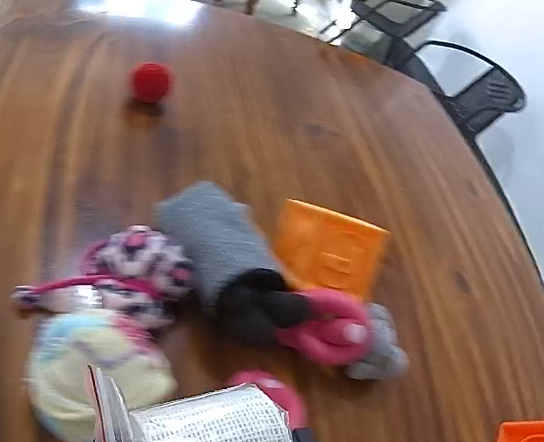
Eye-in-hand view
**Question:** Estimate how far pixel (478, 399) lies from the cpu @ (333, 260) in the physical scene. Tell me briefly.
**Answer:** I can't tell, because I don't see any cpu.

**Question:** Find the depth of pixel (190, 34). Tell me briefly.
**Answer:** The picture puts pixel (190, 34) at a depth of 53.9 cm.

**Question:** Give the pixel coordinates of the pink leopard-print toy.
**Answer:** (139, 274)

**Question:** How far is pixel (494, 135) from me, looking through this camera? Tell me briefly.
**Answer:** The z-distance from the camera to pixel (494, 135) is 215.6 cm.

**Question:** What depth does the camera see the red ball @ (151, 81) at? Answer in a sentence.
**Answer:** In this image, the depth of the red ball @ (151, 81) is roughly 37.7 cm.

